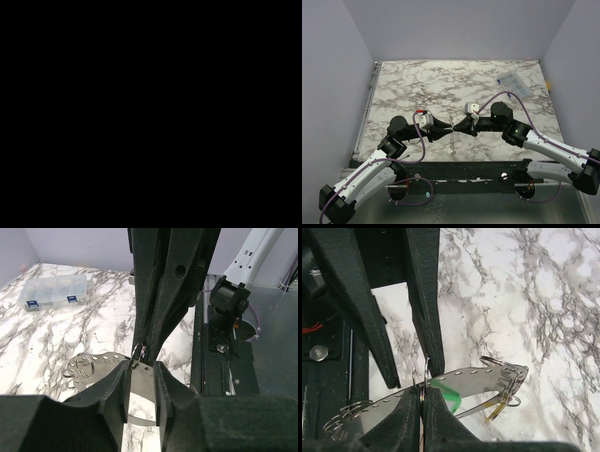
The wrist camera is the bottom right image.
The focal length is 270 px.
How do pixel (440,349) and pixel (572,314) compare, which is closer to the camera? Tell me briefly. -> Comparing pixel (440,349) with pixel (572,314), the nearer to the camera is pixel (440,349).
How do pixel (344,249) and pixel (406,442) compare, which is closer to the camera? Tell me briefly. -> Comparing pixel (344,249) with pixel (406,442), the nearer to the camera is pixel (406,442).
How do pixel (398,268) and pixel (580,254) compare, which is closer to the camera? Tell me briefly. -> Comparing pixel (398,268) with pixel (580,254), the nearer to the camera is pixel (398,268).
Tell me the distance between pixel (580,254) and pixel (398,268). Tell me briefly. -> Between pixel (580,254) and pixel (398,268), the distance is 21.5 in.
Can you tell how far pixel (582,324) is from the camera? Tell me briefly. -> The camera sees pixel (582,324) at a depth of 19.5 in.
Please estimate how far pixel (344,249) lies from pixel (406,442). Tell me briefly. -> Measured in 3D, the distance from pixel (344,249) to pixel (406,442) is 3.7 in.
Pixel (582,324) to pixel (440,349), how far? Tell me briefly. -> A straight line from pixel (582,324) to pixel (440,349) would be 17.0 in long.
